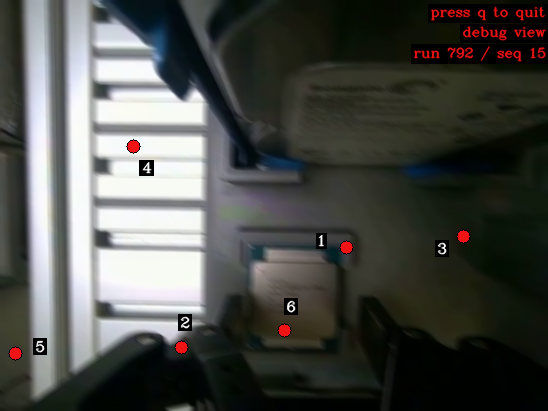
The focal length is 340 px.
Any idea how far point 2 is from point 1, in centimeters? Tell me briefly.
The distance separating point 2 and point 1 is roughly 9.2 cm.
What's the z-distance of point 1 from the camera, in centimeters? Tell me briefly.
The camera depth at point 1 is 16.3 cm.
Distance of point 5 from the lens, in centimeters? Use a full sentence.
Relative to the camera, point 5 sits at a depth of 105.4 cm.
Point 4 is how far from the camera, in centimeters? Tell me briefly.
The depth of point 4 is 18.2 cm.
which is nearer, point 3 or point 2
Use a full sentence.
Between point 3 and point 2, the lens is nearest to point 2.
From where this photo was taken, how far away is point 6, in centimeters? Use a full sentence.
Relative to the camera, point 6 sits at a depth of 16.2 cm.
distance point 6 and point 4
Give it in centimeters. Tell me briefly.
The 3D distance between point 6 and point 4 comes to 12.5 cm.
